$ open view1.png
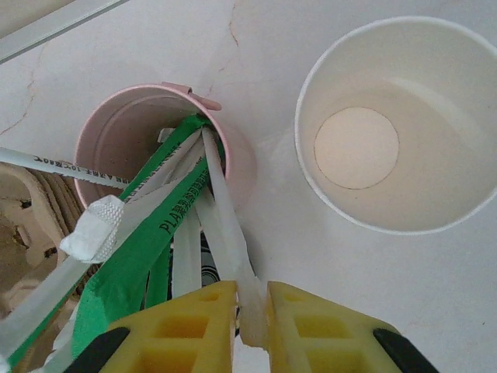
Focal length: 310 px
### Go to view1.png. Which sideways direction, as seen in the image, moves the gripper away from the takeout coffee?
left

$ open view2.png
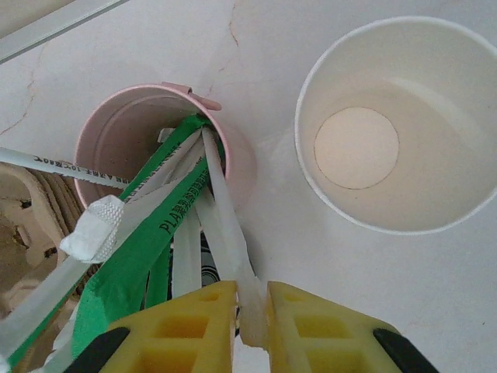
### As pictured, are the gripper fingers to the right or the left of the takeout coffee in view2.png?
left

